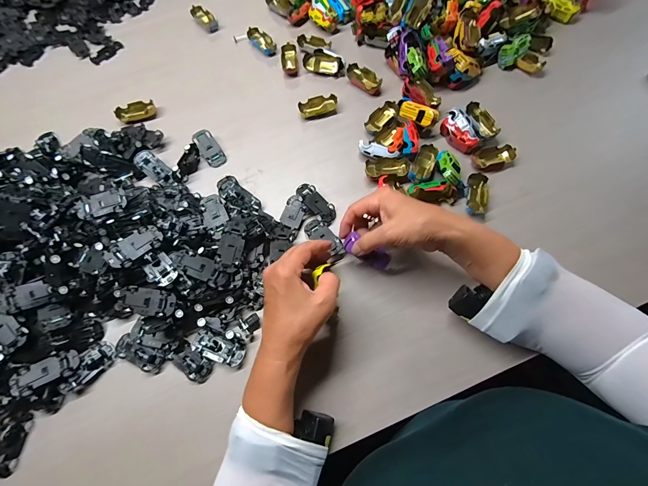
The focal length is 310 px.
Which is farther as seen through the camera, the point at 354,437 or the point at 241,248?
the point at 241,248

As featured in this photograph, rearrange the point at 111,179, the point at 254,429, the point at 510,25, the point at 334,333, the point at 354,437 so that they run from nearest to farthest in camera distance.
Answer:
the point at 254,429, the point at 354,437, the point at 334,333, the point at 111,179, the point at 510,25

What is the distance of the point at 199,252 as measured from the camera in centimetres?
38.6

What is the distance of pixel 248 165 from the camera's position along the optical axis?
19.31 inches

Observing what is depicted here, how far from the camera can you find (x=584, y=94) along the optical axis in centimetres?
56.9

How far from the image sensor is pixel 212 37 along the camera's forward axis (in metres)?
0.601

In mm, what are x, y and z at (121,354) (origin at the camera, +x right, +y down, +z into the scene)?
(-250, 139, 383)

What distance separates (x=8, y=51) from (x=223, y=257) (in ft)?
2.114

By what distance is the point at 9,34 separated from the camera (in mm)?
605

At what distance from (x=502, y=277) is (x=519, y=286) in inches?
0.73

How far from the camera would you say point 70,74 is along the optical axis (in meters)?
0.574

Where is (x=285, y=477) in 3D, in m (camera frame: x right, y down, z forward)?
(-0.036, 0.222, 0.293)

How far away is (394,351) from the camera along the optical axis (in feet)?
1.269

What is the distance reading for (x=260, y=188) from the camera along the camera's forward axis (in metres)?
0.473

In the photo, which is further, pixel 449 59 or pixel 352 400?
pixel 449 59

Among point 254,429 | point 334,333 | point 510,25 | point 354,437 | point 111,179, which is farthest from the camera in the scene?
point 510,25

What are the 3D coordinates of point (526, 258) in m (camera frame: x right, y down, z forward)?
(0.216, 0.017, 0.329)

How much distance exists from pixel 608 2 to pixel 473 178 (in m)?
0.486

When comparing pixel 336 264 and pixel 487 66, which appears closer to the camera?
pixel 336 264

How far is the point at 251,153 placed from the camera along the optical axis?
0.498 m

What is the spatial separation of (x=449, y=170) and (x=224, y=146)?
34.9 cm

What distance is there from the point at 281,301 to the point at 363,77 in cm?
42.8

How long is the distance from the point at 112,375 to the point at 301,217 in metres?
0.360
